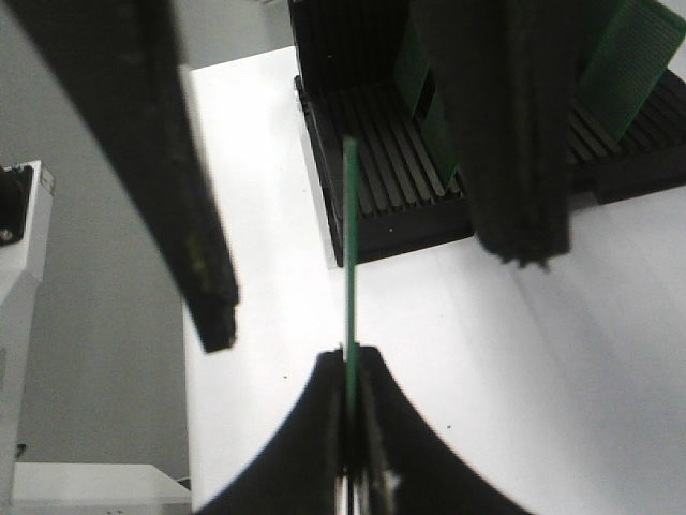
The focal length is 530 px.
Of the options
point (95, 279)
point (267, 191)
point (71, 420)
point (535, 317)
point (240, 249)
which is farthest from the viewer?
point (95, 279)

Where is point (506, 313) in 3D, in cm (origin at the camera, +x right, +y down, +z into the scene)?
(10.0, 4.1, 31.7)

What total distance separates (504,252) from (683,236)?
28.3cm

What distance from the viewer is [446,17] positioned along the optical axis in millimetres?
87

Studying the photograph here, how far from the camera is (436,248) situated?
350 mm

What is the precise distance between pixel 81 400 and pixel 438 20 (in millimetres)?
1145

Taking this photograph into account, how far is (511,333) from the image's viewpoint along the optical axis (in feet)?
1.015

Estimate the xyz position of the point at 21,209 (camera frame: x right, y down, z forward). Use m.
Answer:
(-0.250, -0.028, 0.418)

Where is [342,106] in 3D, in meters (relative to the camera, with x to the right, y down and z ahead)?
(0.002, -0.108, 0.411)

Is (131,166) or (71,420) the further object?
(71,420)

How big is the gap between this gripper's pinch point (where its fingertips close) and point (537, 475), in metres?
0.193

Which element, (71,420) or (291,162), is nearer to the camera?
(291,162)

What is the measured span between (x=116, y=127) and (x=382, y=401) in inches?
2.33

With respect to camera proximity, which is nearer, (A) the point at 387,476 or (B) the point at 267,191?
(A) the point at 387,476

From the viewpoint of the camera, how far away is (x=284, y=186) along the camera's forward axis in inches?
15.83

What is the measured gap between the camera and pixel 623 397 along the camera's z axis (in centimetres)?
28.0

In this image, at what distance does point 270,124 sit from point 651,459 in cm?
34.8

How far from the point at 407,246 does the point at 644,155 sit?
0.517 ft

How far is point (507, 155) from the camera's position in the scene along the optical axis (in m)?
0.098

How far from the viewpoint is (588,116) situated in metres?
0.358

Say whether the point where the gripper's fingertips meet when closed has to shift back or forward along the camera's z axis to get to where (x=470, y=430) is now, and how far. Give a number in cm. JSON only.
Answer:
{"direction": "forward", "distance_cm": 16.4}

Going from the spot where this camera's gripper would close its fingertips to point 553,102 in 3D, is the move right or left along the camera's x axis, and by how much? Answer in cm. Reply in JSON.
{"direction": "right", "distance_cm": 3.4}

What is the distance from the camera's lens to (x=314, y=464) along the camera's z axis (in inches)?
2.84

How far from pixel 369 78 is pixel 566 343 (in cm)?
25.3

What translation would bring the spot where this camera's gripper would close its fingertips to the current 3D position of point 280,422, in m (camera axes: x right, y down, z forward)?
(-0.036, 0.067, 0.180)

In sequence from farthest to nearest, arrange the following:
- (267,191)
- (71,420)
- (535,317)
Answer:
(71,420) > (267,191) > (535,317)

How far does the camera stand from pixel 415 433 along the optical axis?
7.9 centimetres
